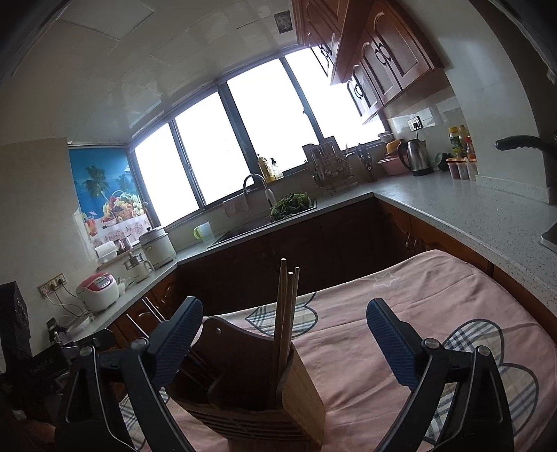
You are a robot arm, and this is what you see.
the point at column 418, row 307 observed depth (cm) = 31
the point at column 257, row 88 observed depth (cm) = 168
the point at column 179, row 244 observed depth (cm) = 205
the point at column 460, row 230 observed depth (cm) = 37
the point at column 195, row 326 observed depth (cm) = 10
